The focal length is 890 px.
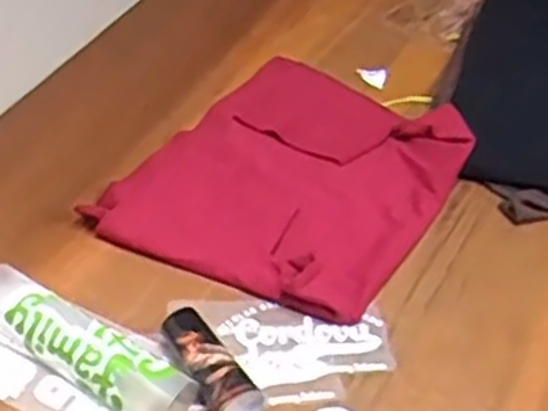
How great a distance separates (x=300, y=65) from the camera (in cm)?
144.6

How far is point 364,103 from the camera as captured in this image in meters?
1.410

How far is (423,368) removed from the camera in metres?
1.031

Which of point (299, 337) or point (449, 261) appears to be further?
point (449, 261)

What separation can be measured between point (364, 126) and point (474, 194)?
0.630ft

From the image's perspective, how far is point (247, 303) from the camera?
3.525 feet

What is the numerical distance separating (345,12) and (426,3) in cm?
17.7

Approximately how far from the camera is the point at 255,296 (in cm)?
107.2

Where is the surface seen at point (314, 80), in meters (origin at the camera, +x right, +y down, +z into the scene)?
(0.062, -0.198, 1.424)

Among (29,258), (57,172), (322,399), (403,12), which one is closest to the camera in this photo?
(322,399)

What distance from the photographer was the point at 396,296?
110.1cm

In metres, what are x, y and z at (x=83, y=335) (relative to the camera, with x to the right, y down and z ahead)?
(-0.201, 0.138, 0.935)

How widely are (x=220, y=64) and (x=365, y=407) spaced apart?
0.673 m

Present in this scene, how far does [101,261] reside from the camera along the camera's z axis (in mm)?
1093

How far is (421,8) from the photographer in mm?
1634

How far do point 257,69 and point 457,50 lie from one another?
35.9cm

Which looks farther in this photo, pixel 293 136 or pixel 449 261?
pixel 293 136

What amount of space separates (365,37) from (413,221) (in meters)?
0.435

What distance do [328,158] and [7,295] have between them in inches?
20.18

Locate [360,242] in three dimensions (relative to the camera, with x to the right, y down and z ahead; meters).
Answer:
(0.110, 0.047, 1.180)

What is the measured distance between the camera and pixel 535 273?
1.190 meters

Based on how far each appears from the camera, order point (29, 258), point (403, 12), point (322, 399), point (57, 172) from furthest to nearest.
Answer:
point (403, 12) > point (57, 172) > point (29, 258) > point (322, 399)

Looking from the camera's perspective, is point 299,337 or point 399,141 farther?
point 399,141
